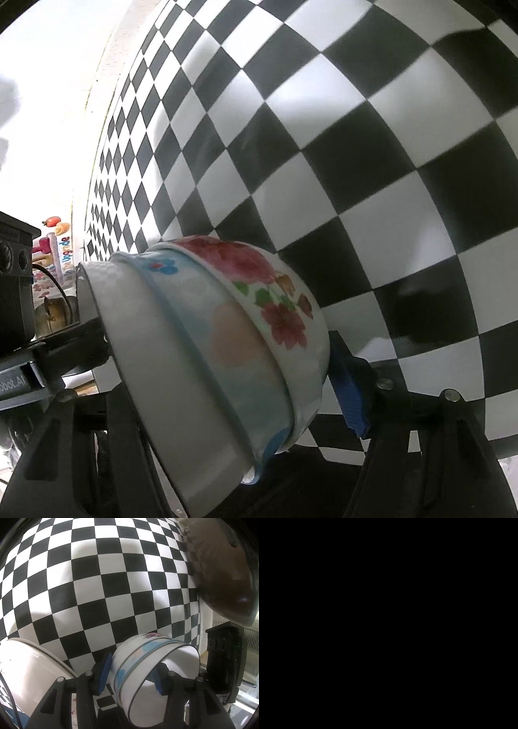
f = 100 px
the depth at pixel (140, 546)? -> 14.4 centimeters
Which one's nearer, the checkered cloth at (97, 583) or pixel (132, 698)? -> pixel (132, 698)
Can you estimate how far the checkered cloth at (97, 583) is from pixel (109, 648)? -> 10.5 centimeters
Pixel (109, 648) or pixel (209, 623), which one's closer? -> pixel (109, 648)
